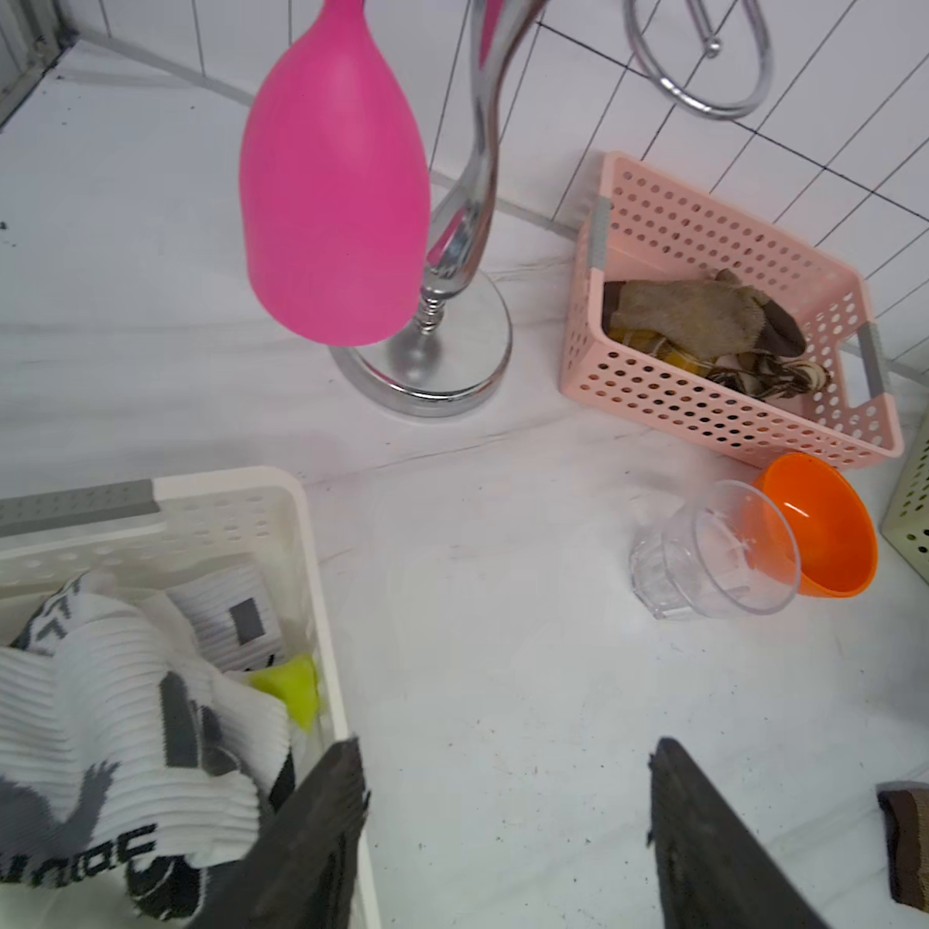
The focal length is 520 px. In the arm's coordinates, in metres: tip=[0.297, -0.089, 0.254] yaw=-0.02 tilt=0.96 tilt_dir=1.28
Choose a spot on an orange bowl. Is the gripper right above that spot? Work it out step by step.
Orange bowl: pixel (820, 505)
Where the gripper would land: (340, 740)
Error right in the image ≈ 0.373 m
Error up in the image ≈ 0.164 m
Image right, in the arm's axes = (cos(yaw), sin(yaw)) = (cos(-0.02), sin(-0.02)) = (1.000, -0.020)
Image up, in the arm's axes = (-sin(yaw), cos(yaw)) = (0.020, 1.000)
Move = error right × image right + error up × image up = 0.373 × (1.000, -0.020) + 0.164 × (0.020, 1.000) = (0.376, 0.157) m
Target = tip + move = (0.297, -0.089) + (0.376, 0.157) = (0.673, 0.068) m
Distance to move = √(0.376² + 0.157²) = 0.407 m
Lined up (within 0.02 m)? 0.407 ≥ 0.02, so no
